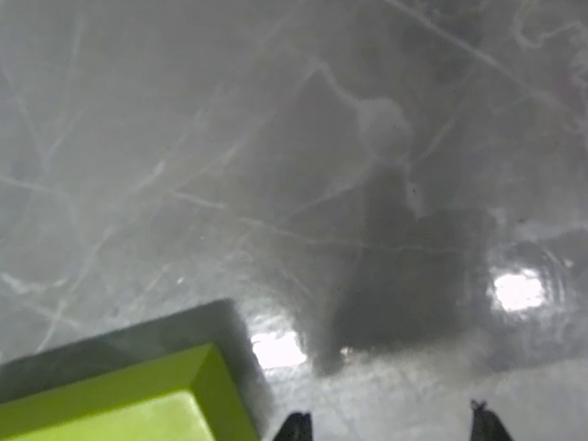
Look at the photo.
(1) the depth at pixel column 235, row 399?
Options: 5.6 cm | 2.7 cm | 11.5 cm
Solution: 11.5 cm
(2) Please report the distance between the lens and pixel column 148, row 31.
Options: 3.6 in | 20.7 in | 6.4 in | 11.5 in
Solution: 3.6 in
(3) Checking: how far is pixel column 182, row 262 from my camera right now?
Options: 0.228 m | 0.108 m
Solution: 0.108 m
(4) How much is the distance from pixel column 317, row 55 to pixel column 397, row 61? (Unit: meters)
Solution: 0.016 m
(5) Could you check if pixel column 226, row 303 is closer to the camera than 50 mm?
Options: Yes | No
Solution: No
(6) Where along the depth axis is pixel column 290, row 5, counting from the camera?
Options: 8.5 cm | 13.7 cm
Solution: 8.5 cm
